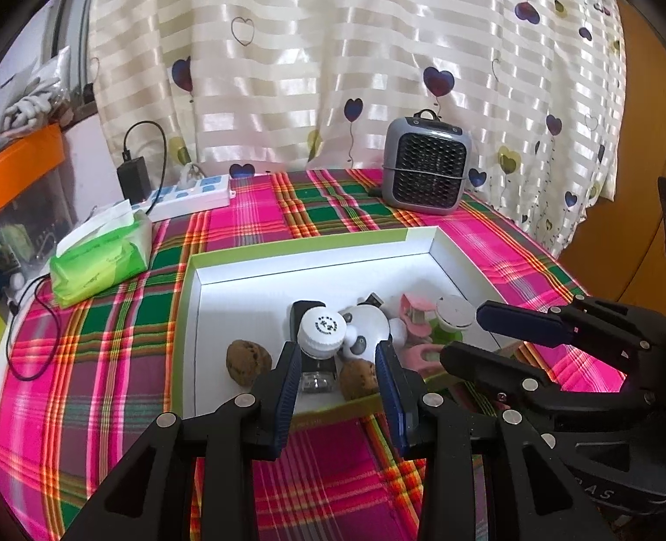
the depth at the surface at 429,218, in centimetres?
35.6 centimetres
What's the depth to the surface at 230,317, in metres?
0.201 metres
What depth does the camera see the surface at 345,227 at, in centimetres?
32.2 centimetres
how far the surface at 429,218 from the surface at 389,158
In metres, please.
0.102 metres
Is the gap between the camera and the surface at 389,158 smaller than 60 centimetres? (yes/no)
yes
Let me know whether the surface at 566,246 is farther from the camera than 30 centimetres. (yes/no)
yes
